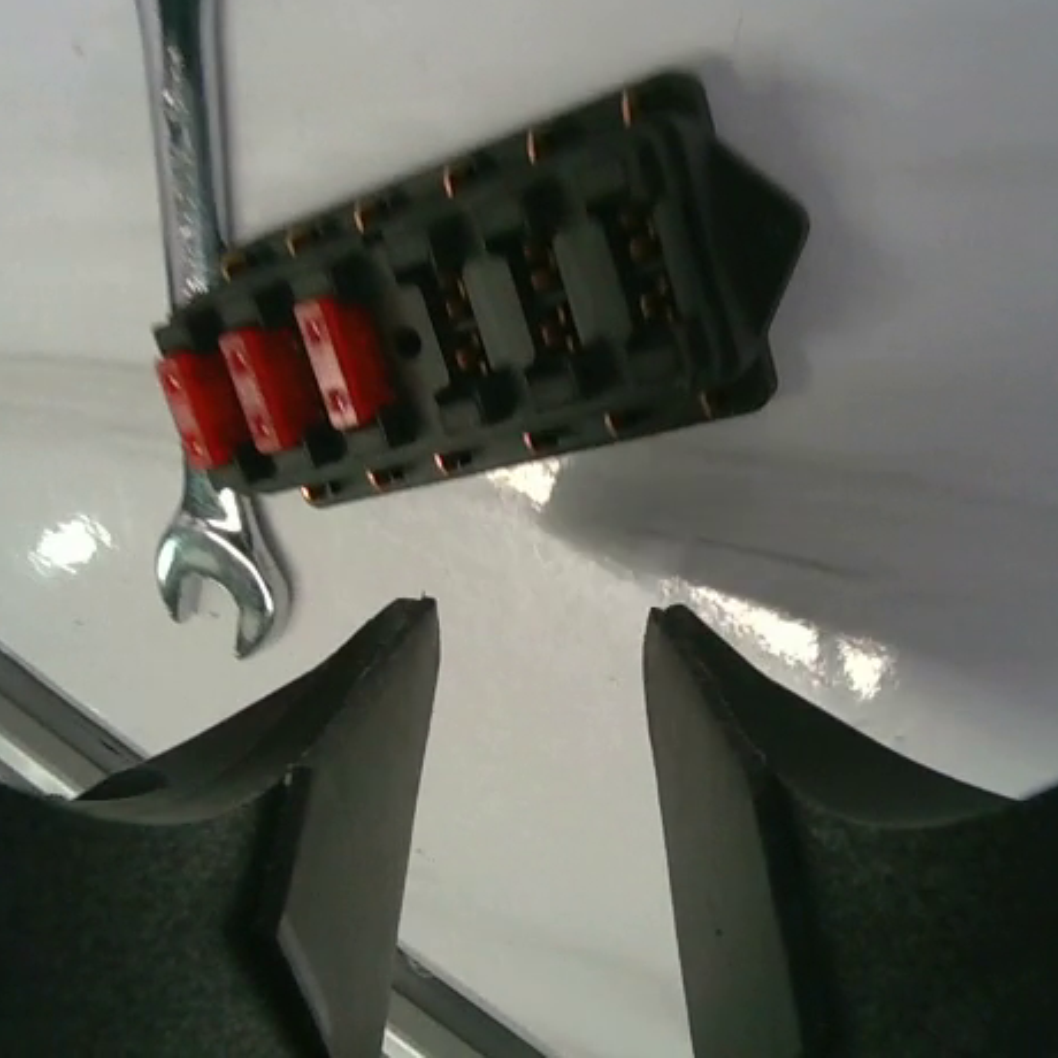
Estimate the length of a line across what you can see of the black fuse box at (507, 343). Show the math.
Physical span ≈ 4.8 cm
Endpoints: (436, 169), (551, 452)
Span in pixels = √((551 − 436)² + (452 − 169)²) = 305 px
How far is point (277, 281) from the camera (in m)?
0.15
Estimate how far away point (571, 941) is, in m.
0.21
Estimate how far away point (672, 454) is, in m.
0.16
